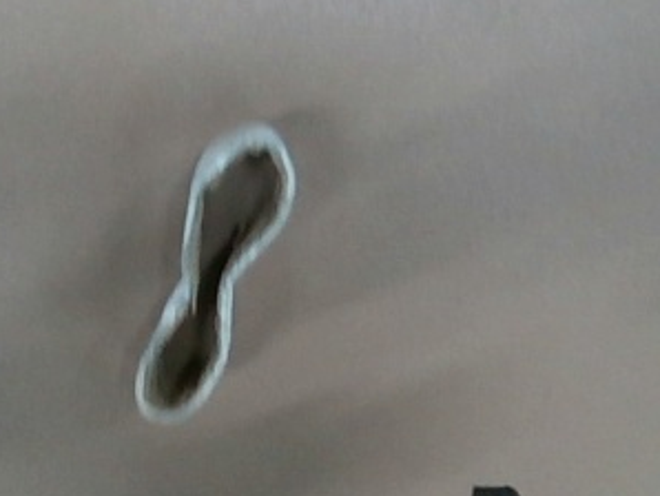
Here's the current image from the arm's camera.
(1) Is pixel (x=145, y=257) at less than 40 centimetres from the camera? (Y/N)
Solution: Y
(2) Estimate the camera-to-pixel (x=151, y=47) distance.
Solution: The camera is separated from pixel (x=151, y=47) by 19.6 centimetres.
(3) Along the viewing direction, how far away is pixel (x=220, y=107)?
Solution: Along the camera's viewing axis, pixel (x=220, y=107) is 20.2 centimetres out.
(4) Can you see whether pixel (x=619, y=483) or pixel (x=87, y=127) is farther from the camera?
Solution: Depth comparison of pixel (x=619, y=483) and pixel (x=87, y=127): the farther is pixel (x=619, y=483).
